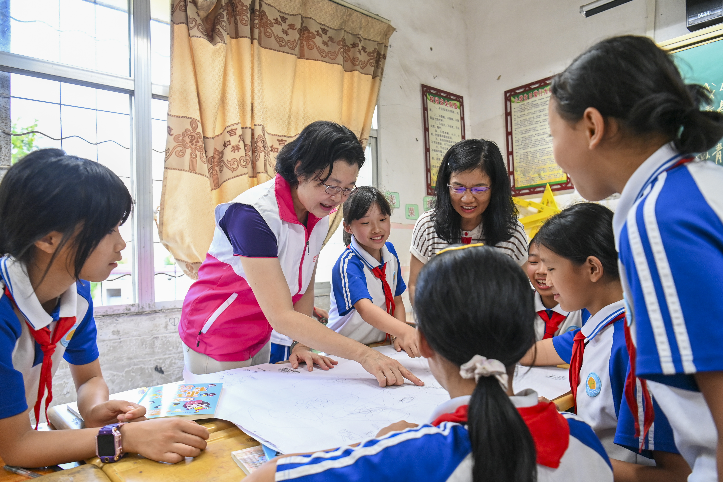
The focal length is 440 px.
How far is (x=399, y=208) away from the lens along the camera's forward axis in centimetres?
338

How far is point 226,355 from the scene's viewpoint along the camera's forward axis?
1.40 m

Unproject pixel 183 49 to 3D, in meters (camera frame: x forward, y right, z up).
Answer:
(2.32, -0.95, 1.02)

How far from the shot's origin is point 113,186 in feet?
3.13

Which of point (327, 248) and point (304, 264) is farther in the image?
point (327, 248)

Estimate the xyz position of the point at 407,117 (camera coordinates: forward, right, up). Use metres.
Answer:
(3.49, 0.37, 0.99)

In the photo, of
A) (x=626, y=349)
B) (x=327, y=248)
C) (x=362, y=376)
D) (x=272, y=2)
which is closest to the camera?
(x=626, y=349)

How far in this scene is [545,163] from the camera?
11.3 ft

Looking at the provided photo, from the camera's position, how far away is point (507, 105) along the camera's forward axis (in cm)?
369

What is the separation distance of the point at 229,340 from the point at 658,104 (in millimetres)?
1255

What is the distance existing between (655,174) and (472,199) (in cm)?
115

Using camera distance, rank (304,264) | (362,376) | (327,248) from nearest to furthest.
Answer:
(362,376) → (304,264) → (327,248)

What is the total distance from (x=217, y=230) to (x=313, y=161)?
385 millimetres

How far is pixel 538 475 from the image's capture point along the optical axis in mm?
577

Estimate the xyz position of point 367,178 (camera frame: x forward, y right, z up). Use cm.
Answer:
(336, 5, 48)

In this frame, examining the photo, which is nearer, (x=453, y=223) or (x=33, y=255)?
(x=33, y=255)

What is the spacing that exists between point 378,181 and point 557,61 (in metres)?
1.69

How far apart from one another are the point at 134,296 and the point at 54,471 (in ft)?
5.39

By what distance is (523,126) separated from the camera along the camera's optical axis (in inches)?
141

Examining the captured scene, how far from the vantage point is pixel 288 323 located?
3.96 ft

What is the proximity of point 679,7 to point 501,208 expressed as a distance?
2.28 m

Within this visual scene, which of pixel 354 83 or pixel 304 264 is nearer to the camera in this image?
pixel 304 264

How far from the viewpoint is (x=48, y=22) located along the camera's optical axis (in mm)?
2109
